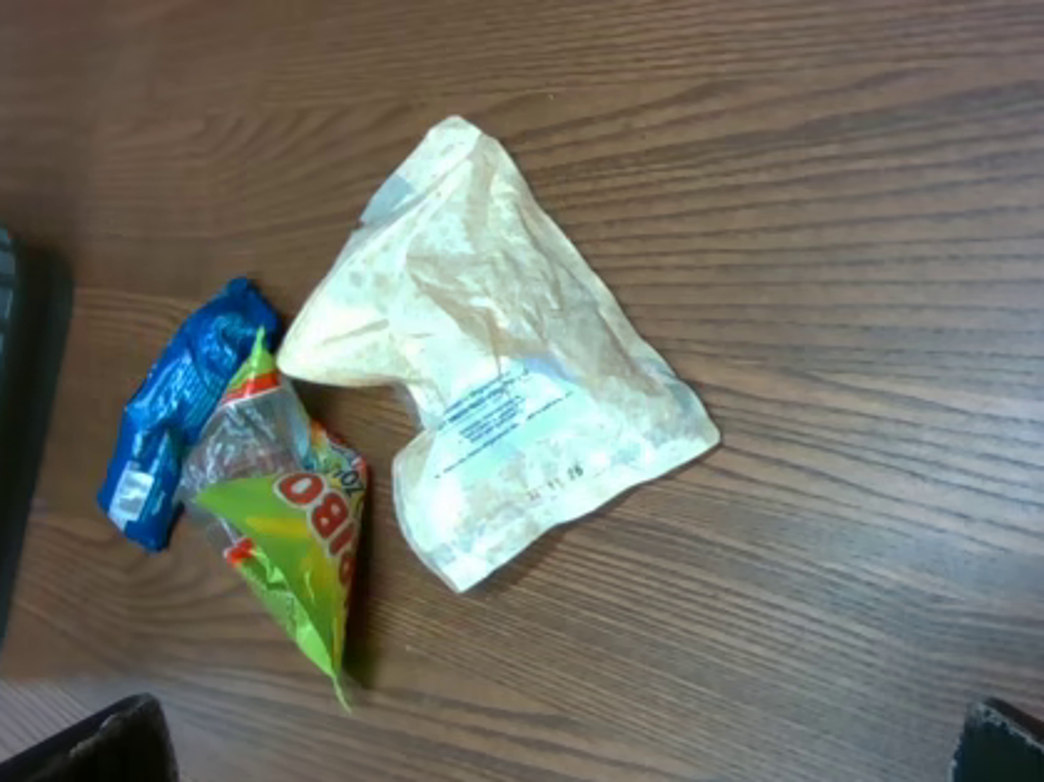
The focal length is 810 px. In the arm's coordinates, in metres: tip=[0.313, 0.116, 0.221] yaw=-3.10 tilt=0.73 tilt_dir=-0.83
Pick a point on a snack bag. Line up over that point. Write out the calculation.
Snack bag: pixel (275, 476)
Where the gripper would land: (871, 601)
Gap right in the image: about -0.261 m
Gap up in the image: about 0.049 m
Image right, in the arm's axes = (cos(yaw), sin(yaw)) = (cos(-3.10), sin(-3.10)) = (-0.999, -0.042)
Image up, in the arm's axes = (-sin(yaw), cos(yaw)) = (0.042, -0.999)
Move = gap right * image right + gap up * image up = -0.261 * (-0.999, -0.042) + 0.049 * (0.042, -0.999) = (0.263, -0.038) m
Target = tip + move = (0.313, 0.116) + (0.263, -0.038) = (0.576, 0.078) m
Length of the move = sqrt(0.263^2 + (-0.038)^2) = 0.266 m
Lined up before the move (within 0.02 m)? 0.266 >= 0.02, so no
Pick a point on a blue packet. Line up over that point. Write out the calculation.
Blue packet: pixel (170, 409)
Where the gripper would land: (871, 601)
Gap right in the image: about -0.363 m
Gap up in the image: about 0.090 m
Image right, in the arm's axes = (cos(yaw), sin(yaw)) = (cos(-3.10), sin(-3.10)) = (-0.999, -0.042)
Image up, in the arm's axes = (-sin(yaw), cos(yaw)) = (0.042, -0.999)
Move = gap right * image right + gap up * image up = -0.363 * (-0.999, -0.042) + 0.090 * (0.042, -0.999) = (0.366, -0.075) m
Target = tip + move = (0.313, 0.116) + (0.366, -0.075) = (0.679, 0.041) m
Length of the move = sqrt(0.366^2 + (-0.075)^2) = 0.374 m
Lined up before the move (within 0.02 m)? 0.374 >= 0.02, so no
